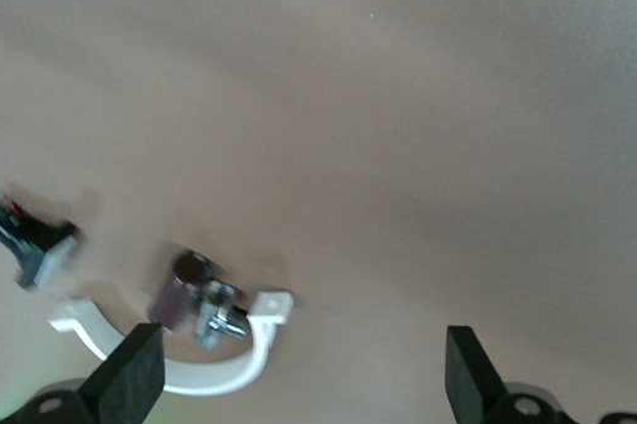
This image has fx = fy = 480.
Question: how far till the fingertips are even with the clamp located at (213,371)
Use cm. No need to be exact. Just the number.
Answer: 23

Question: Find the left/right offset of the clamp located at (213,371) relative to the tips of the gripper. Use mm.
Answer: 93 left

